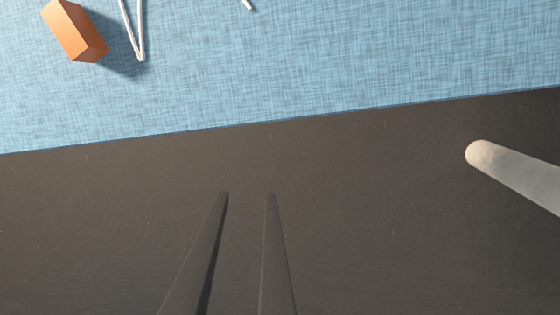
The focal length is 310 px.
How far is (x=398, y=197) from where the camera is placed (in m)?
1.086

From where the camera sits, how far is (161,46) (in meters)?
0.274

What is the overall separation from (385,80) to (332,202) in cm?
92.5

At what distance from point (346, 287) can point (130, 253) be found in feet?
3.067

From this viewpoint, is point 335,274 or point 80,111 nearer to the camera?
point 80,111

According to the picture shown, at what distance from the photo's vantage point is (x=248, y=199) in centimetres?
119.6

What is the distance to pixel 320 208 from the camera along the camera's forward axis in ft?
3.771

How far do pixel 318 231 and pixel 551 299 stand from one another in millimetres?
830

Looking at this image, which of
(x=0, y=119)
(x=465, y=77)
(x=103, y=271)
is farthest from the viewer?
(x=103, y=271)

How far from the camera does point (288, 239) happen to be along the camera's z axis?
1202 millimetres

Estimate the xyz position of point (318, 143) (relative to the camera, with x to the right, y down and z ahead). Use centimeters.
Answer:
(13.9, -5.1, 109.6)

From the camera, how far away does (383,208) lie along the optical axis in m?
1.105

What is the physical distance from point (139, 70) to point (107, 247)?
1358 millimetres

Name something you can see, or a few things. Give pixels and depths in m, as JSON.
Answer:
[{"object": "block", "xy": [74, 31], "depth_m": 0.258}]

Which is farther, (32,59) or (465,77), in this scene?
(32,59)

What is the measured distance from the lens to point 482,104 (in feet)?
3.191

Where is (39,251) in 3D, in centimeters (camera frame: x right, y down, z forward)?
(-113.8, 44.6, 145.8)

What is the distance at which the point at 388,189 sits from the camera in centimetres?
108.7
